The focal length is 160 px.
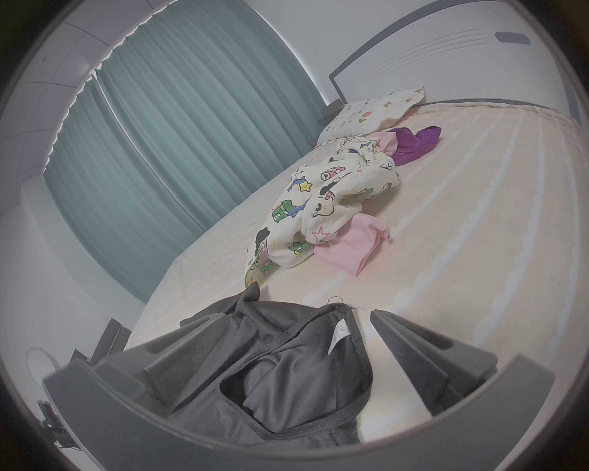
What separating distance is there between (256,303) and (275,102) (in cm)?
163.6

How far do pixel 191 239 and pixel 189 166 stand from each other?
29.52 inches

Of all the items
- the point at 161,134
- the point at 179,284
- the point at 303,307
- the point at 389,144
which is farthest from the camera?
the point at 161,134

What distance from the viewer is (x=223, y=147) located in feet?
4.044

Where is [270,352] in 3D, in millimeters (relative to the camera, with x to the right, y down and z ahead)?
(-28, 133, 156)

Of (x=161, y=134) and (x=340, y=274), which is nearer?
(x=340, y=274)

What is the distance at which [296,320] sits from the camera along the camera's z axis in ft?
0.557

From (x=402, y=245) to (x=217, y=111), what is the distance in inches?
64.39

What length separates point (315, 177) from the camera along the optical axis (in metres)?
0.259

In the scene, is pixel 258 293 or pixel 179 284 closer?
pixel 258 293

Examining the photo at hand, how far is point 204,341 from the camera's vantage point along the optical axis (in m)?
0.065

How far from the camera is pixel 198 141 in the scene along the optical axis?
3.770 feet

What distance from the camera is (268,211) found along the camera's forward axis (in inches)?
22.71

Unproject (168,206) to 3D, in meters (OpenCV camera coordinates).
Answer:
(-1.246, -0.294, 1.307)

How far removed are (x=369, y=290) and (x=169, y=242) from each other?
1940 mm

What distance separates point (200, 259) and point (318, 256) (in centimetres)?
63.2

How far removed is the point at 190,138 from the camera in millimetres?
1119

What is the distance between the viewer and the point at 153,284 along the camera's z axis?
1.601 m

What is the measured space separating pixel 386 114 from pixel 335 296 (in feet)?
2.508

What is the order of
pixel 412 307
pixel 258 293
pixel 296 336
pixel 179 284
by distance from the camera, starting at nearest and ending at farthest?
pixel 412 307 < pixel 296 336 < pixel 258 293 < pixel 179 284

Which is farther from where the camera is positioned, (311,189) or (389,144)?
(389,144)

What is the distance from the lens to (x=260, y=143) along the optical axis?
1303 mm

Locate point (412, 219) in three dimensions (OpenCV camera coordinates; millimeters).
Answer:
(166, -24, 191)
